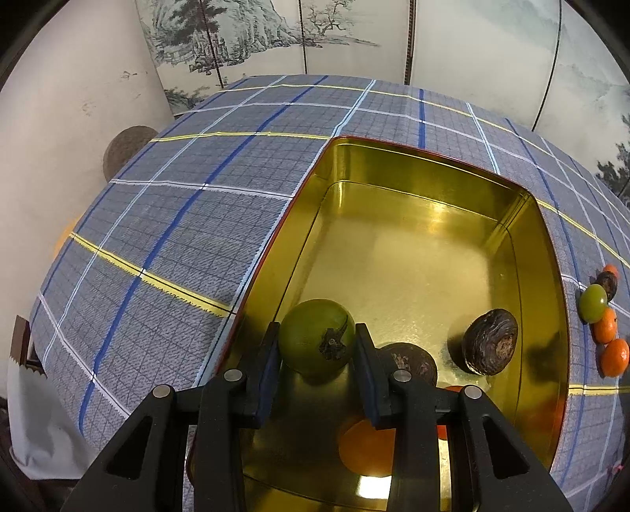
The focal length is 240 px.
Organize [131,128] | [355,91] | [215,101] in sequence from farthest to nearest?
[131,128] → [215,101] → [355,91]

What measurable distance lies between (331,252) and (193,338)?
11.2 cm

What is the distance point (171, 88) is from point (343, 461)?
1.776m

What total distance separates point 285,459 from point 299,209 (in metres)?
0.145

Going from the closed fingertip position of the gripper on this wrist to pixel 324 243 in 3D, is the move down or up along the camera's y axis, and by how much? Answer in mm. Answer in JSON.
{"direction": "up", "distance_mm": 51}

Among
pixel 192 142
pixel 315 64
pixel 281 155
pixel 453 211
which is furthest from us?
pixel 315 64

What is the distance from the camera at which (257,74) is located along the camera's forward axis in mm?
881

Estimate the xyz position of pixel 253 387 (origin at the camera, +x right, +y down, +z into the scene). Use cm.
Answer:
(-2.1, 4.1, 7.3)

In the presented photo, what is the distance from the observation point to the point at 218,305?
0.508 feet

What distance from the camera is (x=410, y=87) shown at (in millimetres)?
376

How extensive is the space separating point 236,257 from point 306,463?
14.7cm

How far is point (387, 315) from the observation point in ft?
0.472

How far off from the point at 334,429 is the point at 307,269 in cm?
10.3

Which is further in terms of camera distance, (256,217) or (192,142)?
(192,142)

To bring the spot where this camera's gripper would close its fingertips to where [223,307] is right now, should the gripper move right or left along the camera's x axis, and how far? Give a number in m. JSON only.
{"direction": "left", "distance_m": 0.063}

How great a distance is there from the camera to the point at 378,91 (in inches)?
13.68

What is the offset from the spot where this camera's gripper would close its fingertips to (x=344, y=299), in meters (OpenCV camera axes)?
(0.018, -0.014, 0.020)

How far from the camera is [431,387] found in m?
0.072

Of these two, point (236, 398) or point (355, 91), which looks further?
point (355, 91)

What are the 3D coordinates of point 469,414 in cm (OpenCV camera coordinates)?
(4.8, 4.6, 5.3)

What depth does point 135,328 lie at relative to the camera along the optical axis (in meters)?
0.146

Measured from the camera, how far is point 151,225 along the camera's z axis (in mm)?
202

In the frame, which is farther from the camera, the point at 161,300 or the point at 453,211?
the point at 453,211

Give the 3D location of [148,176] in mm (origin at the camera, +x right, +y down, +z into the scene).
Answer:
(-227, -122, 254)

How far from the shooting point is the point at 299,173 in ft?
0.723

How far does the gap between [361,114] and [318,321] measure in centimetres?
31.0

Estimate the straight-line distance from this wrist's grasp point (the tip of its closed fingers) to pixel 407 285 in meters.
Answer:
0.069
